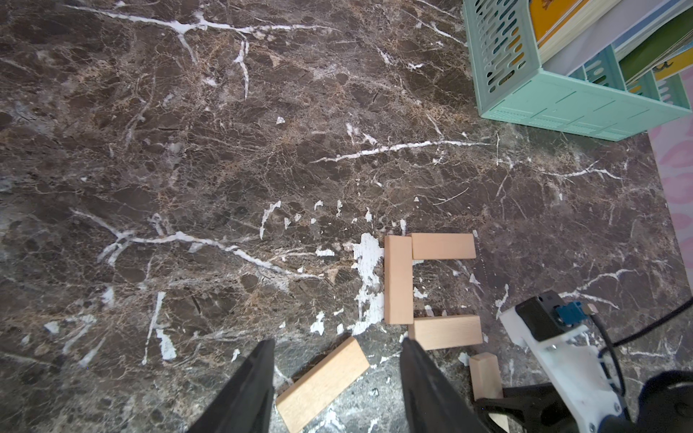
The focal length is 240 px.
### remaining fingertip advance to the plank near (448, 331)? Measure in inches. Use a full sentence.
The plank near (448, 331) lies ahead of the gripper tips, along the gripper axis, by 4.9 in.

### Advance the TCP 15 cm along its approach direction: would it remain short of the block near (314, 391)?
nope

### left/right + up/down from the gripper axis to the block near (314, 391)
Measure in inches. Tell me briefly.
It's 0.9 in to the left and 5.8 in down.

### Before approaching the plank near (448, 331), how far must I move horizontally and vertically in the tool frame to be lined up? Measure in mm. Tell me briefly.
You'd move 123 mm to the right and 140 mm down.

